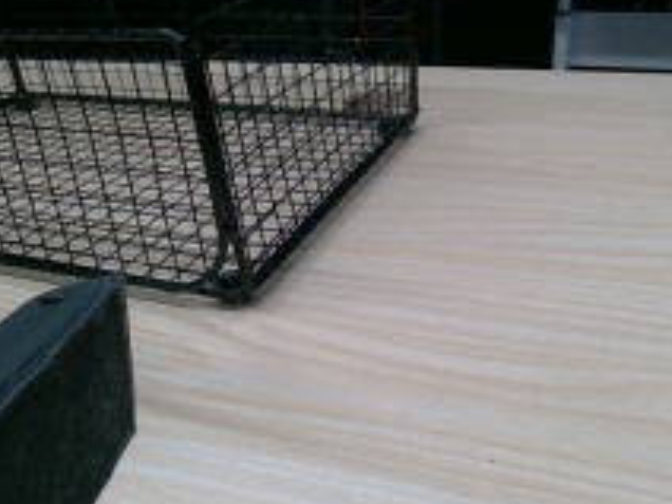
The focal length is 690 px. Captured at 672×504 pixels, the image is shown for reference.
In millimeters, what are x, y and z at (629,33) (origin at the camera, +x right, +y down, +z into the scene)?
(777, -578, 1799)

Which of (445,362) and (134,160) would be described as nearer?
(445,362)

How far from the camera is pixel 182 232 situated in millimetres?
319

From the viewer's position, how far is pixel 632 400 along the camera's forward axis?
0.204 metres

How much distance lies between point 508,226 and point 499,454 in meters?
0.134

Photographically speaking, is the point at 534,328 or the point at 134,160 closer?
the point at 534,328

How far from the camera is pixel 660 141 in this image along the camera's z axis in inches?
14.50

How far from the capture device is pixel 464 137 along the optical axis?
15.71 inches

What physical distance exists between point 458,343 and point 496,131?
202 mm

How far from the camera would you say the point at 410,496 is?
0.182 meters

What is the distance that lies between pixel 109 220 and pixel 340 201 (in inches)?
4.40

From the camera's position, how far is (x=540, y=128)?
1.318ft

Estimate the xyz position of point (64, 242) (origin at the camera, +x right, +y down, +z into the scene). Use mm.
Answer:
(-124, -4, 319)

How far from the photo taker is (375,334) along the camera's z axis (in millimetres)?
244

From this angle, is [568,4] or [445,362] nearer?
[445,362]

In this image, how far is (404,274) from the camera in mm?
277

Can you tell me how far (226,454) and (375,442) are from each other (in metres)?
0.044

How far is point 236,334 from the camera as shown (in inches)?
9.92

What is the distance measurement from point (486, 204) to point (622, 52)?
1.725m

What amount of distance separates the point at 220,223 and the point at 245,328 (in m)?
0.041

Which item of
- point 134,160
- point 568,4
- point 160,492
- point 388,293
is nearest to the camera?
point 160,492

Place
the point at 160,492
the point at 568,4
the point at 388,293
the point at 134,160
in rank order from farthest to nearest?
the point at 568,4, the point at 134,160, the point at 388,293, the point at 160,492

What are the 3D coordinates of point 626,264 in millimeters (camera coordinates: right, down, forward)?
(114, 5, 268)
